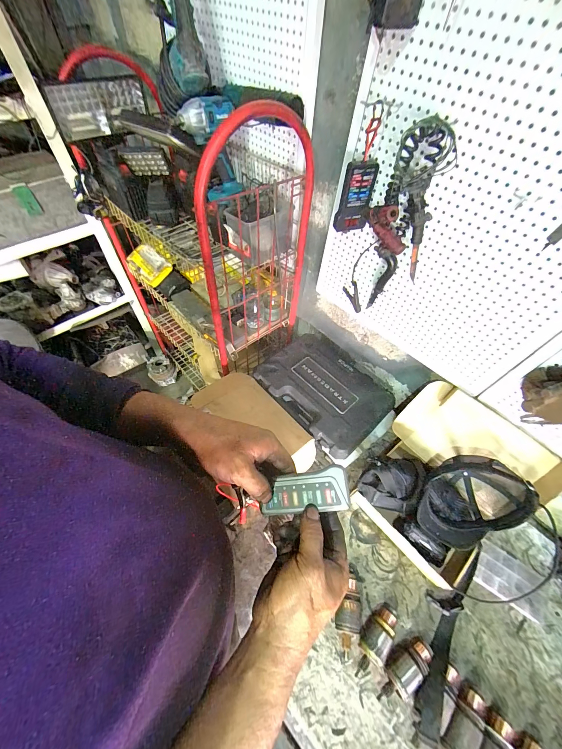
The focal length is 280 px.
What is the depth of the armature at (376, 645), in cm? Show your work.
Edges: (379, 605), (365, 674)
True span ≈ 14.5 cm
Span in the image = √((379 - 365)² + (674 - 605)²) = 70 px
Depth = focal length · true span / span in the image = 280 · 14.5 / 70 = 58.0 cm
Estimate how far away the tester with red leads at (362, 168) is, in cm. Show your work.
Edges: (379, 100), (347, 232)
True span ≈ 25.6 cm
Span in the image = √((379 - 347)² + (232 - 100)²) = 136 px
Depth = focal length · true span / span in the image = 280 · 25.6 / 136 = 52.7 cm
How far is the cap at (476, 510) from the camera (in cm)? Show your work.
Edges: (417, 505), (539, 505)
True span ≈ 29.0 cm
Span in the image = 539 - 417 = 122 px
Depth = focal length · true span / span in the image = 280 · 29.0 / 122 = 66.6 cm
